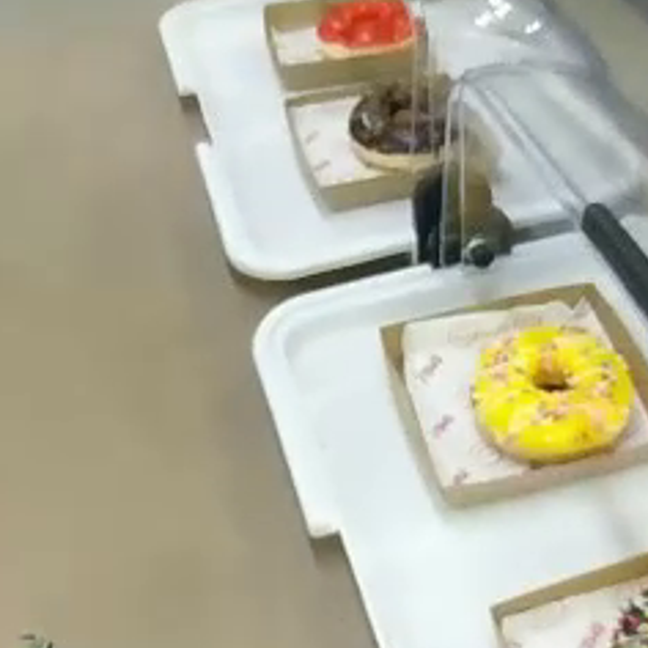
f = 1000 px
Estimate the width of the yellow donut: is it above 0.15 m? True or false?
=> false
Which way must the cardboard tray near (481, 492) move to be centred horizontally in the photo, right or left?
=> left
